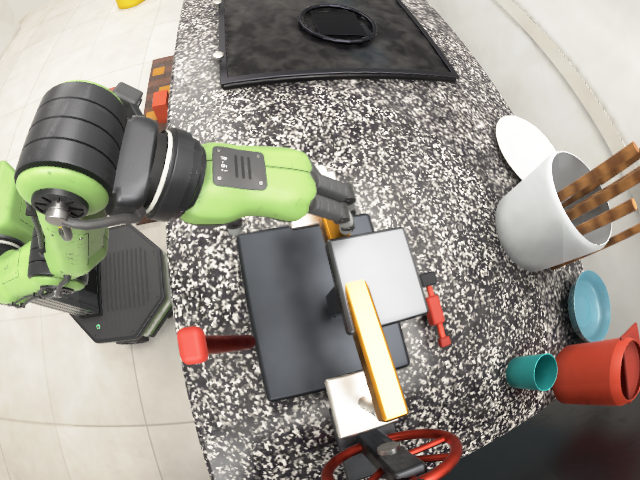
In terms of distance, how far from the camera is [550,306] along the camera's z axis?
0.555 metres

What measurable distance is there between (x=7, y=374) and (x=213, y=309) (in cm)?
184.3

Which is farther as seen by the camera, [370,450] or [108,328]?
[108,328]

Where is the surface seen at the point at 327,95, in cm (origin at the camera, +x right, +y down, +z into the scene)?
(1.7, -33.2, 66.0)

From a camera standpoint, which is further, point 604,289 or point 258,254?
point 604,289

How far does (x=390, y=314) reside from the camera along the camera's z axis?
29.6cm

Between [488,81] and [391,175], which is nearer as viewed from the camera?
[391,175]

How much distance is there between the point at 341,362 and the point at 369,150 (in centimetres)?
41.6

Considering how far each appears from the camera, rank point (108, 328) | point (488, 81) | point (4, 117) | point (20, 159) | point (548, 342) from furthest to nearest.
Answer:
point (4, 117) > point (108, 328) > point (488, 81) > point (548, 342) > point (20, 159)

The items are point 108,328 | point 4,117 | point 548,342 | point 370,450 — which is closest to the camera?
point 370,450

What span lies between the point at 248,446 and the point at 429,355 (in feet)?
1.113

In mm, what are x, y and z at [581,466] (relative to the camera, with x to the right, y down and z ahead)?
(463, 401, 299)

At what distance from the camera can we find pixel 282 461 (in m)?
0.403

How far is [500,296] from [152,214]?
0.612 meters

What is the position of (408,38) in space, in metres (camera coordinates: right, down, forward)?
(0.268, -0.610, 0.775)

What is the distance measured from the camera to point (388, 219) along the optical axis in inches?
22.41

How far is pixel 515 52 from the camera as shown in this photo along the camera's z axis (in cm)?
114.0

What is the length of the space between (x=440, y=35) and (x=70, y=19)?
3903 millimetres

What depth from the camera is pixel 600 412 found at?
1.385 feet

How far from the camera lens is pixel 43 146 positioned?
10.8 cm

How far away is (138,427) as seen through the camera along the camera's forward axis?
43.26 inches

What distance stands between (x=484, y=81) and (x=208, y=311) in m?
0.978

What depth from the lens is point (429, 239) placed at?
56.7 centimetres
